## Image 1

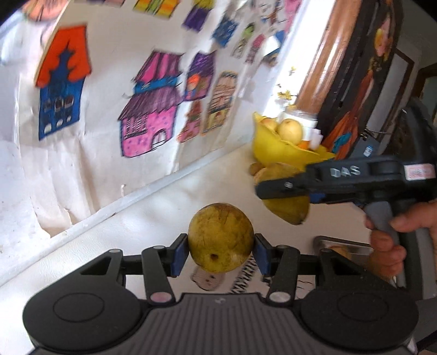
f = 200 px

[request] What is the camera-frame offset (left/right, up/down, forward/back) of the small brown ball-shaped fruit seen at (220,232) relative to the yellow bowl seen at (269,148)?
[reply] 4 in to the left, 5 in down, 12 in back
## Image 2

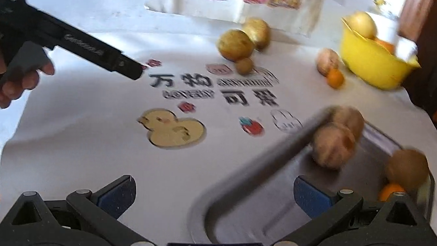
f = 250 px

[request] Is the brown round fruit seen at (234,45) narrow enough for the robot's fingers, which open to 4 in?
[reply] Yes
